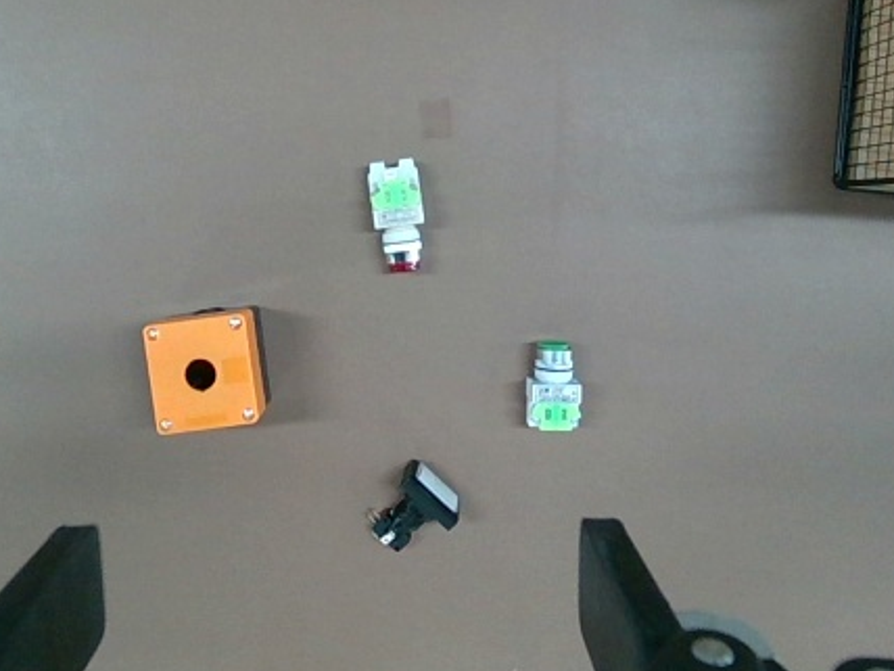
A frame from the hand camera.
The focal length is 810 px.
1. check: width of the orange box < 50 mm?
Nope.
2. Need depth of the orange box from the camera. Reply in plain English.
That's 556 mm.
